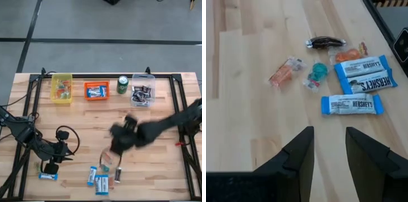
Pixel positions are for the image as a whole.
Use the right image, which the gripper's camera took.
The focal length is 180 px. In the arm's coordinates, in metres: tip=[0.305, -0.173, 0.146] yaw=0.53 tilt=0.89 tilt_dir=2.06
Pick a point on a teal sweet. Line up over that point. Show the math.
Teal sweet: pixel (315, 73)
Going straight down, the gripper lands at: (316, 175)
Gap right in the image ~ -0.001 m
Gap up in the image ~ 0.161 m
Image right, in the arm's axes = (cos(yaw), sin(yaw)) = (cos(0.53), sin(0.53)) = (0.863, 0.506)
Image up, in the arm's axes = (-sin(yaw), cos(yaw)) = (-0.506, 0.863)
Move = gap right * image right + gap up * image up = -0.001 * (0.863, 0.506) + 0.161 * (-0.506, 0.863) = (-0.082, 0.138) m
Goal = tip + move = (0.305, -0.173) + (-0.082, 0.138) = (0.223, -0.035) m
Length of the move = sqrt((-0.082)**2 + 0.138**2) = 0.161 m
Lined up to begin with (within 0.02 m)? 0.161 >= 0.02, so no
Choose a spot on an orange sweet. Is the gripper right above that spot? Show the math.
Orange sweet: pixel (283, 71)
Going straight down, the gripper lands at: (316, 175)
Gap right in the image ~ -0.057 m
Gap up in the image ~ 0.168 m
Image right, in the arm's axes = (cos(yaw), sin(yaw)) = (cos(0.53), sin(0.53)) = (0.863, 0.506)
Image up, in the arm's axes = (-sin(yaw), cos(yaw)) = (-0.506, 0.863)
Move = gap right * image right + gap up * image up = -0.057 * (0.863, 0.506) + 0.168 * (-0.506, 0.863) = (-0.134, 0.116) m
Goal = tip + move = (0.305, -0.173) + (-0.134, 0.116) = (0.171, -0.057) m
Length of the move = sqrt((-0.134)**2 + 0.116**2) = 0.177 m
Lined up (within 0.02 m)? 0.177 >= 0.02, so no
